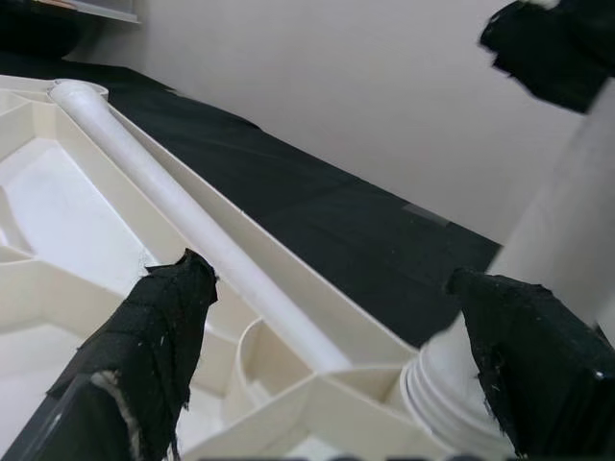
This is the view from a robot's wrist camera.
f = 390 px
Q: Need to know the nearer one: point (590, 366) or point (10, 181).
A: point (590, 366)
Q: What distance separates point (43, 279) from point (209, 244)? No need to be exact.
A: Close to 8 cm.
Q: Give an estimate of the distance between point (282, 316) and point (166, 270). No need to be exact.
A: roughly 11 cm
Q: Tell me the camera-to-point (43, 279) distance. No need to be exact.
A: About 17 cm.
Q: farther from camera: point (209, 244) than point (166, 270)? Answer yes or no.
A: yes
